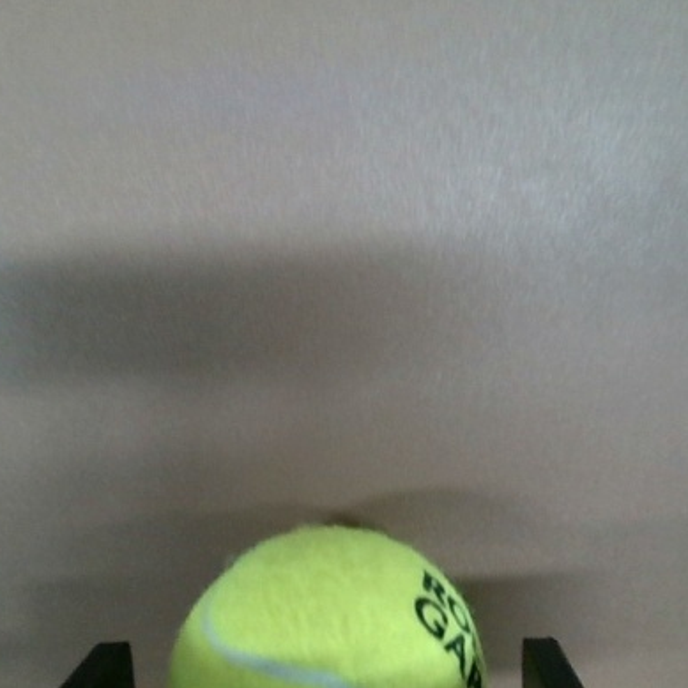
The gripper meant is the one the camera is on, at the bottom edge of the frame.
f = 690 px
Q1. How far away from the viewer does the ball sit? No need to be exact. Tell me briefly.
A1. Around 116 mm.

